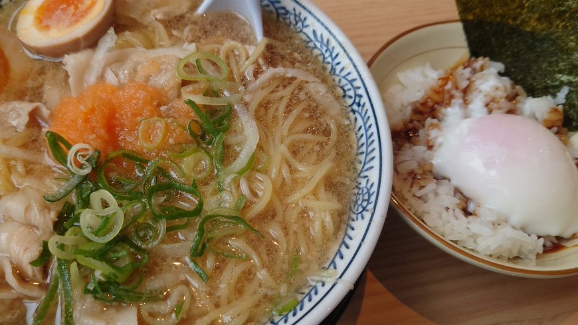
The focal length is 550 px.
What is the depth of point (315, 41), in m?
0.231
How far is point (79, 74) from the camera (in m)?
0.221
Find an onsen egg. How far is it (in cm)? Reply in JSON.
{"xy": [514, 173], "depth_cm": 21.9}
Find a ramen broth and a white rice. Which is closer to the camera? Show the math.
Ramen broth: pixel (228, 262), depth ≈ 19.4 cm
White rice: pixel (440, 193), depth ≈ 22.7 cm
Compare the depths: 19.4 < 22.7
Closer to the camera: ramen broth
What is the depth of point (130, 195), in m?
0.189
